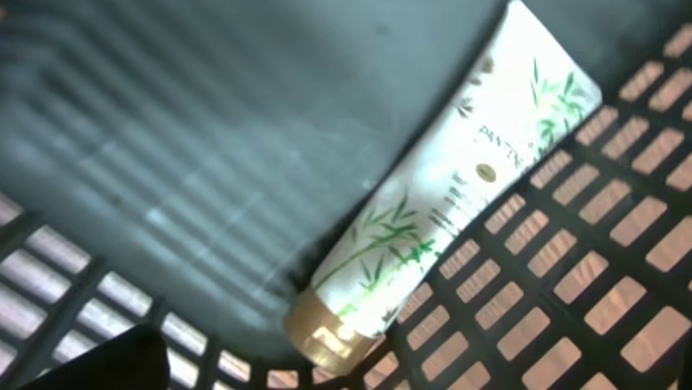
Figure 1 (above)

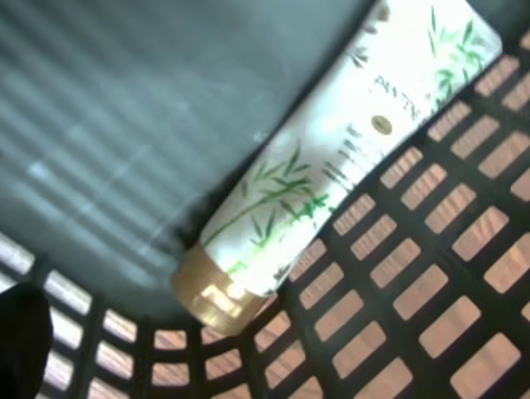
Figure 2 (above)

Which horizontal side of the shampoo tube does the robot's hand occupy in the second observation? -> left
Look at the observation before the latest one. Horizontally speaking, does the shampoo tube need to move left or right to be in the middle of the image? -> left
